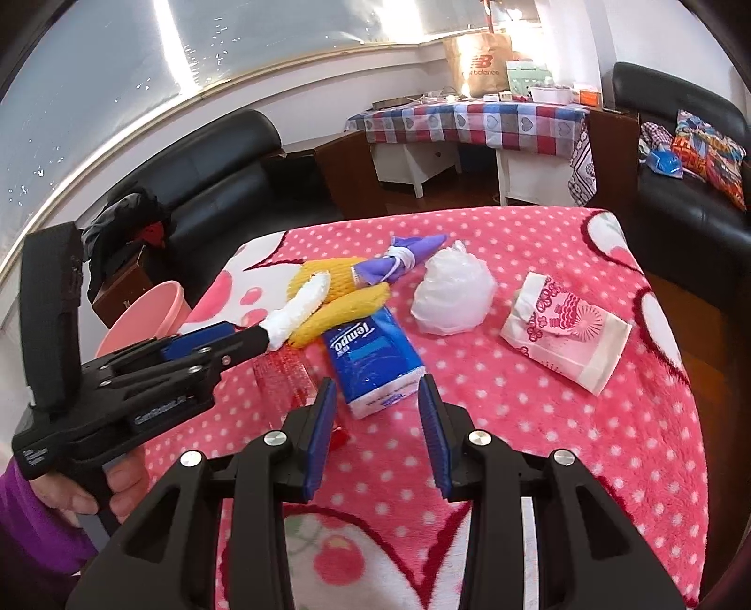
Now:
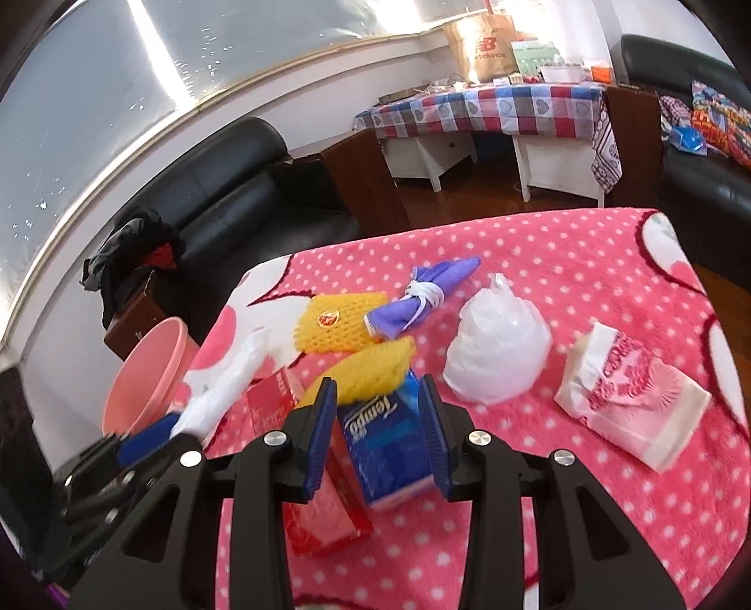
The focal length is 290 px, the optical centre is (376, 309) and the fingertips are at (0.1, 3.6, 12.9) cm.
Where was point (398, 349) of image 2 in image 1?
[376, 290]
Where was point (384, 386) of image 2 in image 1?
[364, 314]
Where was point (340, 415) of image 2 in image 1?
[327, 339]
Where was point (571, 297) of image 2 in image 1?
[520, 268]
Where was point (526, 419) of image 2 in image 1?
[478, 350]
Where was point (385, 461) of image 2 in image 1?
[363, 367]
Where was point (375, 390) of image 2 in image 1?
[355, 315]
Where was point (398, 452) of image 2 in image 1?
[373, 361]
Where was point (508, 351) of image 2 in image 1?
[460, 285]
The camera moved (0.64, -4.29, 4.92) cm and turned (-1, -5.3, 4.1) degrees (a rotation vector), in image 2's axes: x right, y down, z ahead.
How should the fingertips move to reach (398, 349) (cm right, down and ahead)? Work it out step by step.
Same point in image 1: (376, 290)
Lens distortion: small
With the camera's turn undone = (376, 290) rotated by (1, 5.3, -4.1) degrees = (401, 284)
Parallax in y = 284 - 349 = -65 px
Pixels from centre = 284 - 309 = -25 px
Depth = (focal length * move down - pixels from centre * move ahead) / parallax = (290 * (-4.29) - (-25) * 4.92) / (-65) = (-1244.1 - (-123)) / (-65) = -1121.1 / (-65) = 17.2 cm
Right of the camera = (x - centre x) * depth / focal length = (398 - 376) * 17.2 / 290 = 1.3 cm
Down from the camera = (y - centre y) * depth / focal length = (349 - 309) * 17.2 / 290 = 2.4 cm
Offset = (right, down, depth) - fingertips = (1.3, 2.4, 17.2) - (0.1, 3.6, 12.9) = (1.2, -1.2, 4.3) cm
Would the fingertips close on that exact spot? no
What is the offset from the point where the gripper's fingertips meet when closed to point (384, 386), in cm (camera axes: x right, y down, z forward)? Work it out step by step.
Same point in image 1: (364, 314)
Lens distortion: small
With the camera's turn undone = (364, 314) rotated by (1, 5.3, -4.1) degrees = (391, 309)
Parallax in y = 309 - 386 = -77 px
Pixels from centre = 309 - 309 = 0 px
Depth = (focal length * move down - pixels from centre * move ahead) / parallax = (290 * (-4.29) - 0 * 4.92) / (-77) = (-1244.1 - 0) / (-77) = -1244.1 / (-77) = 16.2 cm
Right of the camera = (x - centre x) * depth / focal length = (384 - 376) * 16.2 / 290 = 0.4 cm
Down from the camera = (y - centre y) * depth / focal length = (386 - 309) * 16.2 / 290 = 4.3 cm
Offset = (right, down, depth) - fingertips = (0.4, 4.3, 16.2) - (0.1, 3.6, 12.9) = (0.3, 0.7, 3.3) cm
Would the fingertips close on that exact spot? no
